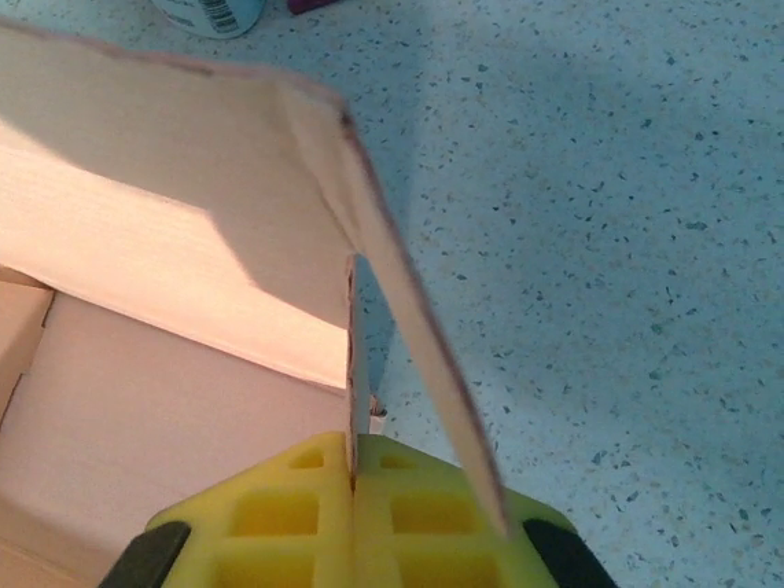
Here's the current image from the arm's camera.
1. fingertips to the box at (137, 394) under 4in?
Nope
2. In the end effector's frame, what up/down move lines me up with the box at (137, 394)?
Down: 2.7in
